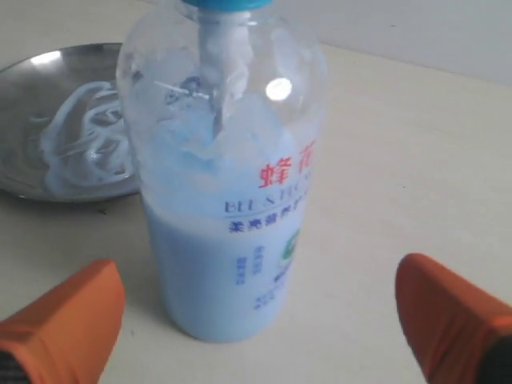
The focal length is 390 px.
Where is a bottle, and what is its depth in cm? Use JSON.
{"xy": [221, 82], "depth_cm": 13.7}
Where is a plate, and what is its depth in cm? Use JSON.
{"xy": [65, 154], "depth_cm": 36.1}
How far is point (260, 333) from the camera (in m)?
0.255
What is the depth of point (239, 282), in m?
0.198
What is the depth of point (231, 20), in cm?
13.3
